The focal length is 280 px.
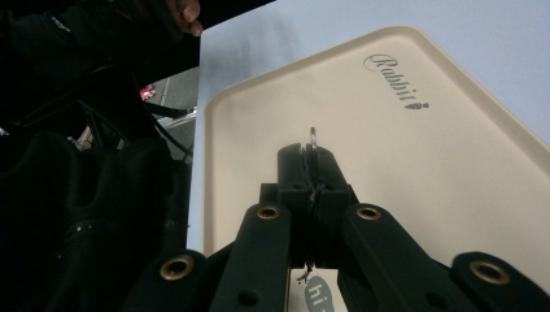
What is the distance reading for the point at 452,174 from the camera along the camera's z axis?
0.215 m

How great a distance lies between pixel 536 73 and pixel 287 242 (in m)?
0.304

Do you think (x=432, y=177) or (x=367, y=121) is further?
(x=367, y=121)

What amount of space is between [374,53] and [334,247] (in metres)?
0.301

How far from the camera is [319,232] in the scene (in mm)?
80

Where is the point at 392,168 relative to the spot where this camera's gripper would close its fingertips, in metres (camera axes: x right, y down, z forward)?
(0.089, 0.004, 0.122)

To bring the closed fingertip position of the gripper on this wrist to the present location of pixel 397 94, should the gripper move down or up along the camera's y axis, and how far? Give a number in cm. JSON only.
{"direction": "up", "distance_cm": 6.7}

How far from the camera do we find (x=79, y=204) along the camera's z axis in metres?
0.248

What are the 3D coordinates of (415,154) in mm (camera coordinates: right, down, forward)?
(118, -1, 235)

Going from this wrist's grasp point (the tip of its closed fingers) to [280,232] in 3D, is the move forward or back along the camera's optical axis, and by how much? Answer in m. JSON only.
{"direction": "back", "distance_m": 0.045}

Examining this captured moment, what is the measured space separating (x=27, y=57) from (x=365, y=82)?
443 mm

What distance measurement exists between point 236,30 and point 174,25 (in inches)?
6.42

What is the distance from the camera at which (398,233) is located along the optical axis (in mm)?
66

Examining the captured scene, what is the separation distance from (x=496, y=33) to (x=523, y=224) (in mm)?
212

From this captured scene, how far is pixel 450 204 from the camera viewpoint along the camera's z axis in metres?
0.202

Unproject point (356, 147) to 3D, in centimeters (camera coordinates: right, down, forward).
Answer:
(7.5, -0.7, 25.8)

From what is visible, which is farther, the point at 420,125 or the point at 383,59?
the point at 383,59

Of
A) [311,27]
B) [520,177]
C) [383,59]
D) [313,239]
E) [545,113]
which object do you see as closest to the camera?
[313,239]

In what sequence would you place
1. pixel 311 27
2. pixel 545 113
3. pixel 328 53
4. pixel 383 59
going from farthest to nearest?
pixel 311 27 → pixel 328 53 → pixel 383 59 → pixel 545 113

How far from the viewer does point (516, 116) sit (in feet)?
0.747

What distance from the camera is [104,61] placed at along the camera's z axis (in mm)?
405

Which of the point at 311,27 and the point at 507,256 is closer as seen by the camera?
the point at 507,256

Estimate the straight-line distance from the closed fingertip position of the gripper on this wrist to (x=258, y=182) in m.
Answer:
0.160

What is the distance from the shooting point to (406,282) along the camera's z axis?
0.171 feet

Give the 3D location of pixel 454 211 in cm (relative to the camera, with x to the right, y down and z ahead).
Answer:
(12.8, 3.9, 19.9)

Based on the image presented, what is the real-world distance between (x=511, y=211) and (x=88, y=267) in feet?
1.009

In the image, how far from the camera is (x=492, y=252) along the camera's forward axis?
17.7 cm
